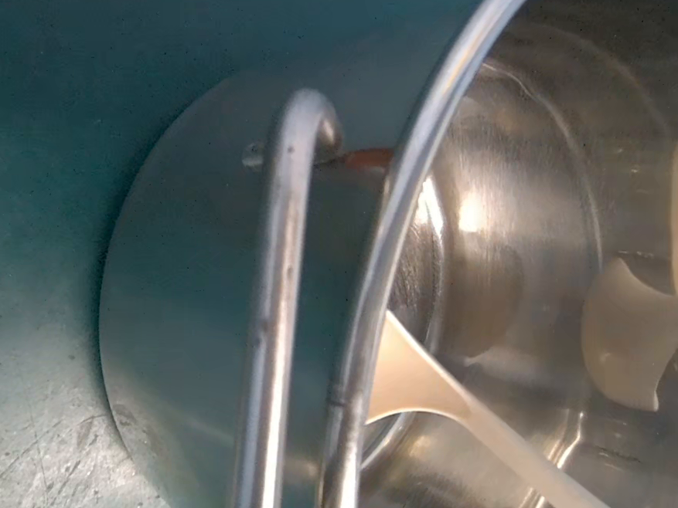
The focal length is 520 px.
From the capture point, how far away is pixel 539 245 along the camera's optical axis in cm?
31.1

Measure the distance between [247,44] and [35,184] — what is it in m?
0.120

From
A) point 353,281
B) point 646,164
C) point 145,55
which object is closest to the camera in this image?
point 353,281

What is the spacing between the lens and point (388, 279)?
0.324 feet

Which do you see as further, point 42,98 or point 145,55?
point 145,55

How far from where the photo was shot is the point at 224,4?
0.780 ft

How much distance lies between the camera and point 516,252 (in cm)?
32.1

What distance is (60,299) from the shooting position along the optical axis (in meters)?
0.209

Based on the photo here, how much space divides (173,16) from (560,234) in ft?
0.745

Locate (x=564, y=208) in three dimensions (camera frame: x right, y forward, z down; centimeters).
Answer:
(11.6, 29.8, -2.4)

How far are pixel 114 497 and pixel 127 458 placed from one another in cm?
1.8

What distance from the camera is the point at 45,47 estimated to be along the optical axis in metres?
0.187

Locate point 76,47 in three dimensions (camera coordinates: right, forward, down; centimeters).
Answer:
(-11.0, 19.5, -8.1)

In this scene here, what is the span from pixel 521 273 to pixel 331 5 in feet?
0.586

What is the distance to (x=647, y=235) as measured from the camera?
27.6cm

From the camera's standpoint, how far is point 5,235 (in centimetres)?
19.0

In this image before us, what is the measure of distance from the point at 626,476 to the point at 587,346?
0.058m

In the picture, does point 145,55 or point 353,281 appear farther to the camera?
point 145,55

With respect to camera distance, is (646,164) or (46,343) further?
(646,164)

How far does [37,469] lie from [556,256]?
27.6 centimetres

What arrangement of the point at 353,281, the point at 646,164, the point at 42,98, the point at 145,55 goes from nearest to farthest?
the point at 353,281 → the point at 42,98 → the point at 145,55 → the point at 646,164

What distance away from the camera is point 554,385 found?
0.309 m

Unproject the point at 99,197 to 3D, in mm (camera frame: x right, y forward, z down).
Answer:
(-105, 212, -23)
